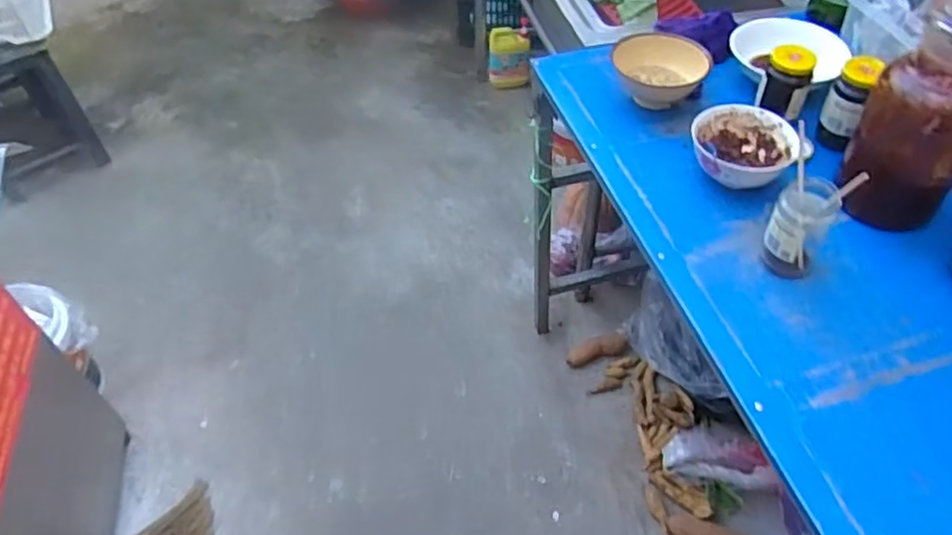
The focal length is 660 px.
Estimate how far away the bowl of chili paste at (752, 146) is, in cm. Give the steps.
Endpoints: (692, 145), (801, 145)
True span ≈ 15.8 cm
Span in the image = 801 - 692 = 109 px
Distance from the camera = focal length · true span / span in the image = 660 · 15.8 / 109 = 95.7 cm
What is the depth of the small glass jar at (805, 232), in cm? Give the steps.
Endpoints: (825, 180), (773, 272)
True span ≈ 12.9 cm
Span in the image = √((825 - 773)² + (272 - 180)²) = 106 px
Distance from the camera = focal length · true span / span in the image = 660 · 12.9 / 106 = 80.3 cm
